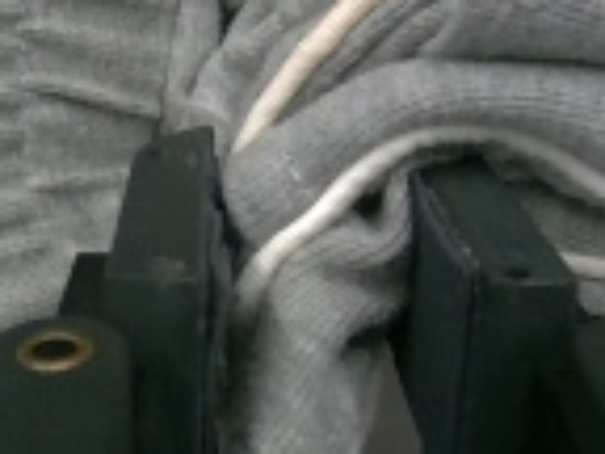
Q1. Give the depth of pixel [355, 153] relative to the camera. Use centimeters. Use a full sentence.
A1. The camera sees pixel [355, 153] at a depth of 8.4 centimetres.

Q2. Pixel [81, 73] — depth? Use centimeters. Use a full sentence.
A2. Pixel [81, 73] is at a depth of 10.0 centimetres.

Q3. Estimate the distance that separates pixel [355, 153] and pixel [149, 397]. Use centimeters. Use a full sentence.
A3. The direct distance between pixel [355, 153] and pixel [149, 397] works out to 2.9 centimetres.

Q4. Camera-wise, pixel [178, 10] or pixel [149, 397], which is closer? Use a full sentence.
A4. For pixel [178, 10] versus pixel [149, 397], closer to the camera is pixel [149, 397].

